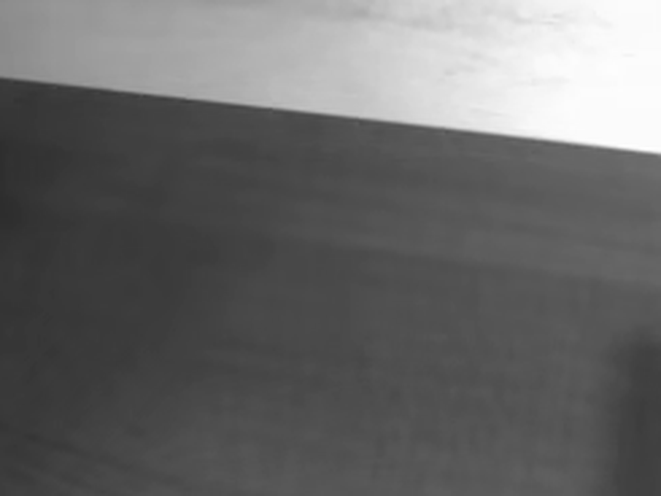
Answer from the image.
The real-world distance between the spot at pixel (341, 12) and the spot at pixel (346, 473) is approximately 38 centimetres.
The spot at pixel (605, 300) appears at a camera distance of 70 centimetres.
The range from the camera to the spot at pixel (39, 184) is 82 centimetres.
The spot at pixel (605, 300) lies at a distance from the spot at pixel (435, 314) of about 14 centimetres.
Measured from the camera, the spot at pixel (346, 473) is 63 centimetres away.
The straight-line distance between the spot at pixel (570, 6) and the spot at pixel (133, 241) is 41 centimetres.
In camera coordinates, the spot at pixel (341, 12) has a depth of 75 centimetres.
